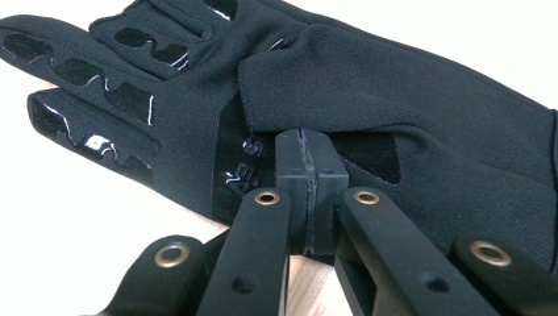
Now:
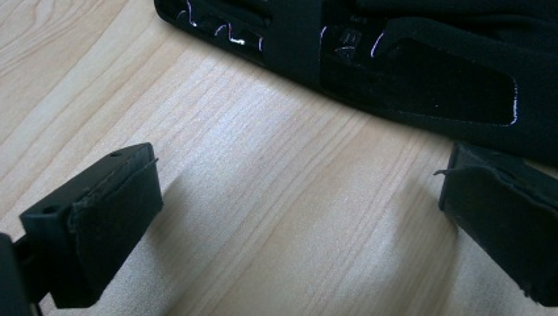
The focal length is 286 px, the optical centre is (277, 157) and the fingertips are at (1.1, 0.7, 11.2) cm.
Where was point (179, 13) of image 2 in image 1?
[57, 132]
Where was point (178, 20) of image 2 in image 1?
[56, 137]
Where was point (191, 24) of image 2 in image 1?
[70, 142]
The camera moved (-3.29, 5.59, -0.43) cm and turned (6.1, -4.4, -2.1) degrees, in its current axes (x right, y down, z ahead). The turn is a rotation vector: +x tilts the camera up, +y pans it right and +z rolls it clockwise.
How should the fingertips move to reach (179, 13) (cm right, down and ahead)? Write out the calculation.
Same point in image 1: (57, 132)
Lens distortion: small
Without the rotation = (57, 132) rotated by (-6.1, 4.4, 2.1) degrees = (91, 156)
Shift in y = 156 - 13 = 143 px
Pixels from centre = 156 - 157 = -1 px
Depth = (focal length * move down - pixels from centre * move ahead) / shift = (286 * 5.59 - (-1) * (-0.43)) / 143 = (1598.74 - 0.43) / 143 = 1598.31 / 143 = 11.2 cm
Right of the camera = (x - centre x) * depth / focal length = (179 - 277) * 11.2 / 286 = -3.8 cm
Down from the camera = (y - centre y) * depth / focal length = (13 - 157) * 11.2 / 286 = -5.6 cm
From the fingertips = (right, down, depth) - fingertips = (-3.8, -5.6, 11.2) - (1.1, 0.7, 11.2) = (-4.9, -6.3, 0.0) cm
Between the fingers? no
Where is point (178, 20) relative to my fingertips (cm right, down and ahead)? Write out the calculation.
Same point in image 1: (56, 137)
Lens distortion: small
Without the rotation = (56, 137) rotated by (-6.1, 4.4, 2.1) degrees = (90, 161)
Shift in y = 161 - 20 = 141 px
Pixels from centre = 161 - 157 = 4 px
Depth = (focal length * move down - pixels from centre * move ahead) / shift = (286 * 5.59 - 4 * (-0.43)) / 141 = (1598.74 - (-1.72)) / 141 = 1600.46 / 141 = 11.4 cm
Right of the camera = (x - centre x) * depth / focal length = (178 - 277) * 11.4 / 286 = -3.9 cm
Down from the camera = (y - centre y) * depth / focal length = (20 - 157) * 11.4 / 286 = -5.5 cm
From the fingertips = (right, down, depth) - fingertips = (-3.9, -5.5, 11.4) - (1.1, 0.7, 11.2) = (-5.0, -6.2, 0.2) cm
Between the fingers? no
